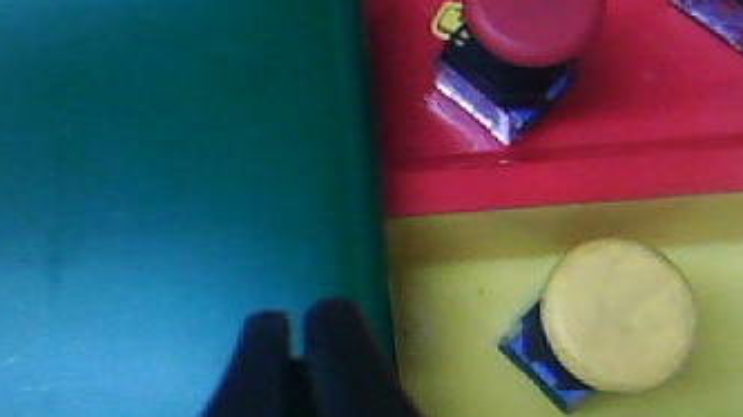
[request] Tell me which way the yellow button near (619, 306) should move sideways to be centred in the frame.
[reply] Left
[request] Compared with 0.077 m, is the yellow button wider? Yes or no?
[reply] No
